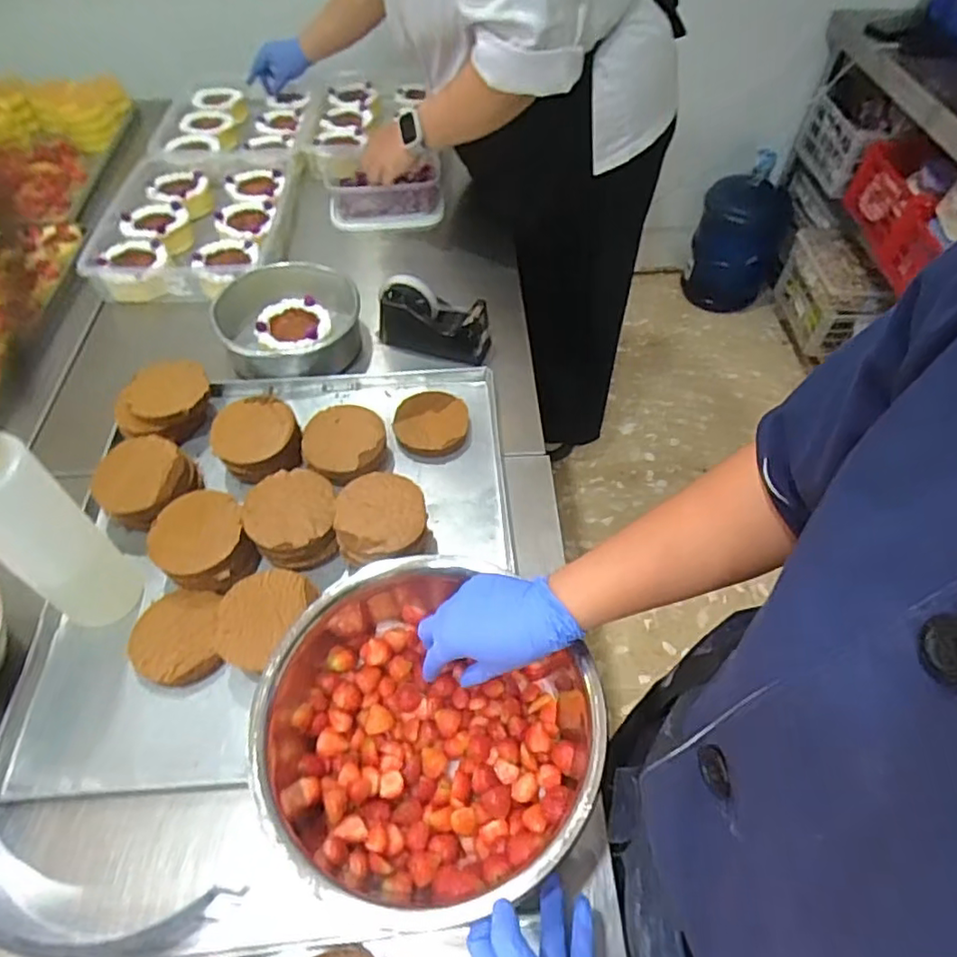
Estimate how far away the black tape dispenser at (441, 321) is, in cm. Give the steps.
Edge pixels: (379, 306), (490, 336)
True size ≈ 16.3 cm
Apparent size = √((490 − 379)² + (336 − 306)²) = 115 px
Focal length ≈ 620 px
Depth = focal length × true size / apparent size = 620 × 16.3 / 115 = 87.9 cm
